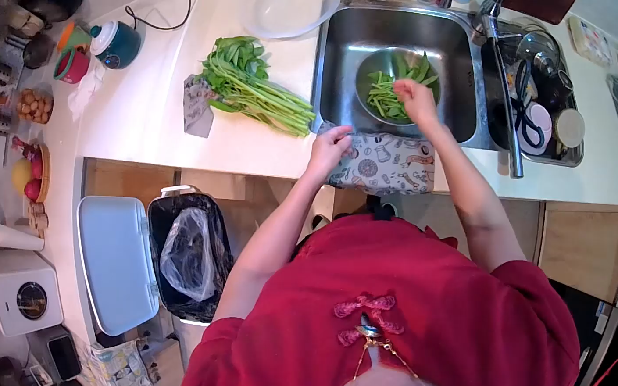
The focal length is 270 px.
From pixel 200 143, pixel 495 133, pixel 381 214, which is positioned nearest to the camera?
pixel 381 214

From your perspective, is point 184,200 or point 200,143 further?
point 184,200

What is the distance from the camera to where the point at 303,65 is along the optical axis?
0.573 metres

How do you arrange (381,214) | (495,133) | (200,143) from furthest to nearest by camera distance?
1. (495,133)
2. (200,143)
3. (381,214)

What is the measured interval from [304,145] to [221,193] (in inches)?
41.94

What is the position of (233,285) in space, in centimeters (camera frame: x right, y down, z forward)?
(-10.7, 13.1, 35.5)

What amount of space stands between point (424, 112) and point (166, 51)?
0.735m

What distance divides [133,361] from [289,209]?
1.291 m

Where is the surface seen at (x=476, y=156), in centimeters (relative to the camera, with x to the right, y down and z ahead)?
(37.8, -7.7, 51.8)

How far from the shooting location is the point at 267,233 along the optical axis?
410 mm

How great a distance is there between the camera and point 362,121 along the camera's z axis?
774 mm

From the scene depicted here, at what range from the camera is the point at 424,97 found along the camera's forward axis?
1.393 ft

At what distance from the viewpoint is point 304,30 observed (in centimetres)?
56.7

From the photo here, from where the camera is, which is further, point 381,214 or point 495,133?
point 495,133

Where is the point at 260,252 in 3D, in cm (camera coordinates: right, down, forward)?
(-7.4, 9.1, 39.7)

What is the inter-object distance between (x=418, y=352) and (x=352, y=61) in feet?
2.544

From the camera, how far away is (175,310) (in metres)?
0.714

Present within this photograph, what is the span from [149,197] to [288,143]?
2.820ft

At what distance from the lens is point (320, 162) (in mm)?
464

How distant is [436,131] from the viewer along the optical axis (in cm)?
41.4

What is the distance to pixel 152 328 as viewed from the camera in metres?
1.334

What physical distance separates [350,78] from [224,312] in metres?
0.703
